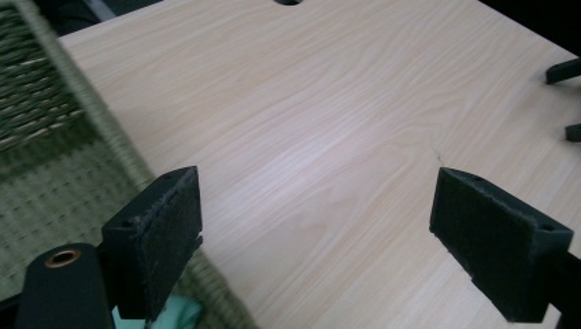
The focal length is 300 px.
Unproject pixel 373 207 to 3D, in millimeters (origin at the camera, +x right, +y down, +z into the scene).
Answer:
(76, 39, 272)

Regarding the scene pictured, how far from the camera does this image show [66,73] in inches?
6.58

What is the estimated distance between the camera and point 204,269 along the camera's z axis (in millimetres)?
123

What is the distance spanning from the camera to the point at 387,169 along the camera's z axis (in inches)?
11.58

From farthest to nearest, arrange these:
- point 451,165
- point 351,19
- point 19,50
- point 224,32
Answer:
point 351,19 > point 224,32 > point 451,165 > point 19,50

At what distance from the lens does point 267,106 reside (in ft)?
1.051

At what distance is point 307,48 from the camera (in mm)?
375

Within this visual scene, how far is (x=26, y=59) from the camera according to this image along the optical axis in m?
0.226

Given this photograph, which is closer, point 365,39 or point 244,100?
point 244,100

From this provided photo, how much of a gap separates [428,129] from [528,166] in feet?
0.362

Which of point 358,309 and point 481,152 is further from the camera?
point 481,152

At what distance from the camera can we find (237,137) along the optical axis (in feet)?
0.973

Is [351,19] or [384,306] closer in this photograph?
[384,306]

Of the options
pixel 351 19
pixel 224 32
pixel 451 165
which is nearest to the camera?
pixel 451 165

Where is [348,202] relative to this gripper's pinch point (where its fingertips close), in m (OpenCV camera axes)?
(0.044, 0.027, 0.159)

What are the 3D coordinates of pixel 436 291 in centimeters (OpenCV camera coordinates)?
(11.9, 10.3, 24.1)

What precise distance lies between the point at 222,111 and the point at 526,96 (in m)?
0.372

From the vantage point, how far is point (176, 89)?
322mm

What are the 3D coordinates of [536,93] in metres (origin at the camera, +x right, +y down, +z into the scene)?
(0.311, -0.089, 0.373)

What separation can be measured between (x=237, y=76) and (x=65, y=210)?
0.210 metres

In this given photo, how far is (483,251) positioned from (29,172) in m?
0.328

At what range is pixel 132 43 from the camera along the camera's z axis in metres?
0.352

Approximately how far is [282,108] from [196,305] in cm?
20.3

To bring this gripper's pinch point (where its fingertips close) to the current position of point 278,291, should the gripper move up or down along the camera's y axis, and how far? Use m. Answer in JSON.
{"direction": "down", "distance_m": 0.091}

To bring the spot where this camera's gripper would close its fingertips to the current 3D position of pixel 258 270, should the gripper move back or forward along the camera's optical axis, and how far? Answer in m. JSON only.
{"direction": "forward", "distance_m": 0.123}

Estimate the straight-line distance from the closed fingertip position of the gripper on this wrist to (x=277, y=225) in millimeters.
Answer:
151

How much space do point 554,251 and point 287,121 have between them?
0.870 feet
